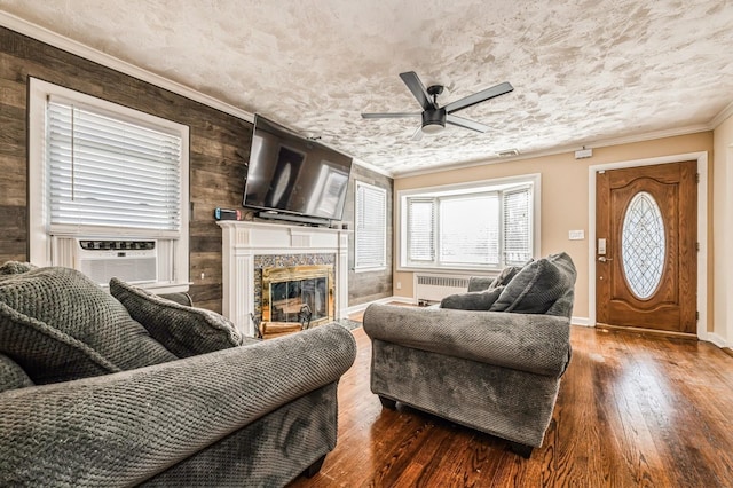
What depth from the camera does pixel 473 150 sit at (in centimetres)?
451

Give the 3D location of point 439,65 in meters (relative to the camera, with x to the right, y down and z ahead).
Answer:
(0.56, -1.37, 2.46)

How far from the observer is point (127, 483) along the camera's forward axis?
2.20 feet

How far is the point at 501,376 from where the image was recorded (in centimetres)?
164

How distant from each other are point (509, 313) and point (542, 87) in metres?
2.19

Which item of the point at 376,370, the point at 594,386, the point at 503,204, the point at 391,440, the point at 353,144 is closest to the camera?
the point at 391,440

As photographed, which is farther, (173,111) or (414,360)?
(173,111)

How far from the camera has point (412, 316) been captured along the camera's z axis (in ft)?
6.07

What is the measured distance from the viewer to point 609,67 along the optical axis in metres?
2.49

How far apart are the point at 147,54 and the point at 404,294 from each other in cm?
480

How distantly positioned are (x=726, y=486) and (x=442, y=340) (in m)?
1.34

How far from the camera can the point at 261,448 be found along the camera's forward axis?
1.10 metres

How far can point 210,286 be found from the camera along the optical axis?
3033mm

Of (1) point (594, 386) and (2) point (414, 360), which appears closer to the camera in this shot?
(2) point (414, 360)

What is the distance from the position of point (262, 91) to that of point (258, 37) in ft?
2.51

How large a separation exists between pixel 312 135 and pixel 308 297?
2.00 m

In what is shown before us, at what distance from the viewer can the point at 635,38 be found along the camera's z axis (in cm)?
214

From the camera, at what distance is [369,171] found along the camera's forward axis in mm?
5340

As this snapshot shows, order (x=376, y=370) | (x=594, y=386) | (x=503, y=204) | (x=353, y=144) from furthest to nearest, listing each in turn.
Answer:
(x=503, y=204), (x=353, y=144), (x=594, y=386), (x=376, y=370)

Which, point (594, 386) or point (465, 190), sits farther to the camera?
point (465, 190)

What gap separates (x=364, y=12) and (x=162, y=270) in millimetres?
2505

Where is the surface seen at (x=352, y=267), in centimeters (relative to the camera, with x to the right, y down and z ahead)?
(-22, 37, 500)

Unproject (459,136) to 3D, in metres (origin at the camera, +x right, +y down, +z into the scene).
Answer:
(1.15, -1.32, 3.94)
